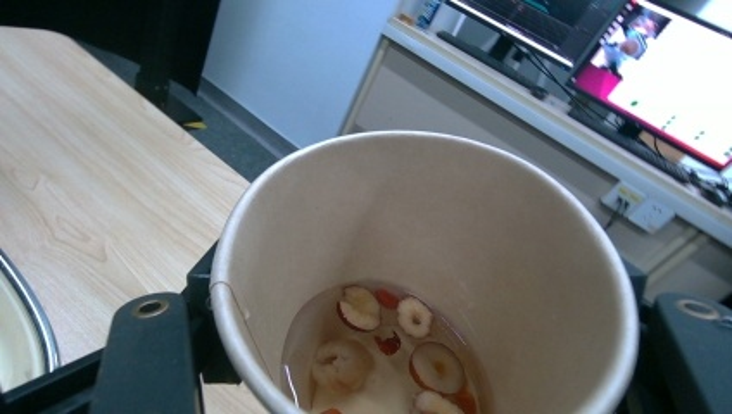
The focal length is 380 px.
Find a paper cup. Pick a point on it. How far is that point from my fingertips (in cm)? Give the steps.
Where the fingertips would meet: at (394, 228), depth ≈ 11.2 cm
Paper cup: at (484, 225), depth ≈ 10.4 cm
Forward = object depth - fingertip depth = 10.4 - 11.2 = -0.8 cm
Right of the fingertips ≈ 2.4 cm
Down from the fingertips ≈ -0.1 cm
Straight-line distance = √(forward² + right² + down²) = √((-0.8)² + 2.4² + (-0.1)²) = 2.5 cm
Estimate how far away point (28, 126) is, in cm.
37.5
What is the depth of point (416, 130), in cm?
143.0
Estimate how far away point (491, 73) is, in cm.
136.9
